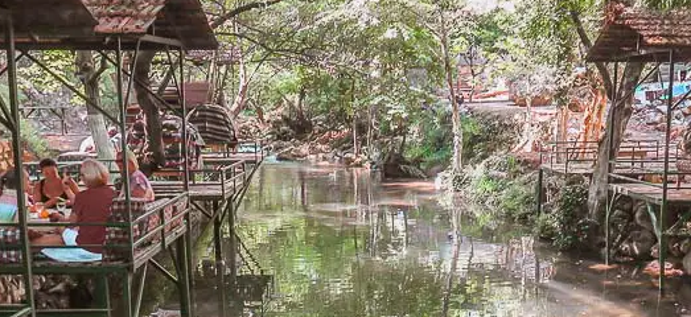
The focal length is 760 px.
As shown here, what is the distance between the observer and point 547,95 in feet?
97.8

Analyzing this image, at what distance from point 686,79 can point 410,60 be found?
11.2 m

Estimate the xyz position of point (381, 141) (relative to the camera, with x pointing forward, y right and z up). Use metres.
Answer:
(35.53, 1.72, 0.75)

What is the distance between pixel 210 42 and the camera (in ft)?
39.6

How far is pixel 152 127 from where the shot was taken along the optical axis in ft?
50.6

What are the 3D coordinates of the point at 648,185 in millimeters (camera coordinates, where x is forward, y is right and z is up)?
(13556, 5620, -491)

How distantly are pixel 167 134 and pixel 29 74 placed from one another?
3.85 m

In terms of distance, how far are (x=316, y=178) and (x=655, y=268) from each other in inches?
773

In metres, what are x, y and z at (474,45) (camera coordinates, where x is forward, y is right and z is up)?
(36.05, 6.21, 5.37)

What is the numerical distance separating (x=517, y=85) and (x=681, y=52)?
20.8 metres

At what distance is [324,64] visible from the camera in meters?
18.1

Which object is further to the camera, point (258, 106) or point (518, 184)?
point (258, 106)

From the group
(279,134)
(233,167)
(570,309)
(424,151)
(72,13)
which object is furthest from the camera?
(279,134)

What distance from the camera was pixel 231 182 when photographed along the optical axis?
51.0ft

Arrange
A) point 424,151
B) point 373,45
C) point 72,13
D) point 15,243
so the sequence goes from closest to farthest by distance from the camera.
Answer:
point 72,13 < point 15,243 < point 373,45 < point 424,151

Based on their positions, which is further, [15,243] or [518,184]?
[518,184]

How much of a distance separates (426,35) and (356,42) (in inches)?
98.7

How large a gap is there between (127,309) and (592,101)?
16.7 metres

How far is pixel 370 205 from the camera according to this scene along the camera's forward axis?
24.9 meters

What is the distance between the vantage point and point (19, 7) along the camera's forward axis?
686cm

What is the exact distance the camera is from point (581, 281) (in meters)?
14.0

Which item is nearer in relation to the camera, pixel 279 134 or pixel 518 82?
pixel 518 82

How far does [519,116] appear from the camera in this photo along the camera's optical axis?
30709 millimetres
